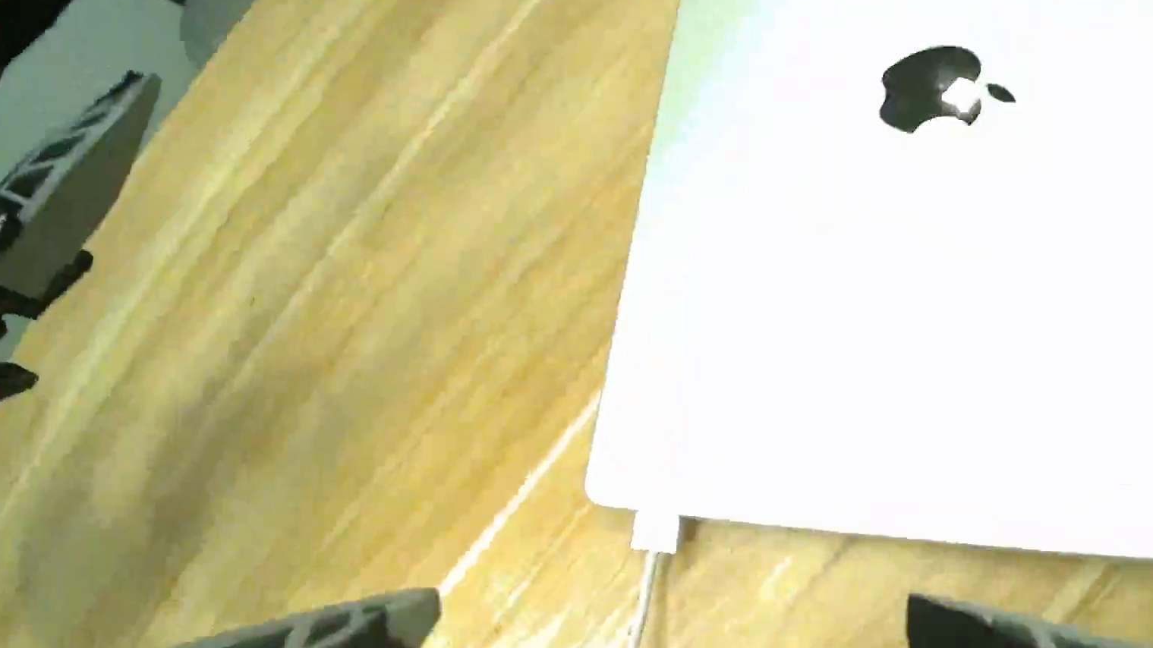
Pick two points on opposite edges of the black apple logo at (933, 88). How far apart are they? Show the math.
Actual size ≈ 3.2 cm
Edge pixels: (885, 90), (979, 88)
Size in pixels = sqrt((979 - 885)^2 + (90 - 88)^2) = 94 px
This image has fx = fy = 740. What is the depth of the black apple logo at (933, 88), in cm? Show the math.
Depth = focal length * actual size / size in pixels = 740 * 3.2 / 94 = 25.2 cm
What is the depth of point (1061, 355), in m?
0.21
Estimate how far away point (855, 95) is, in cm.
26.2
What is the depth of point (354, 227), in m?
0.39
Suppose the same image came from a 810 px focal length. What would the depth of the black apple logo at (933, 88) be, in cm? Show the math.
Depth = focal length * actual size / size in pixels = 810 * 3.2 / 94 = 27.6 cm
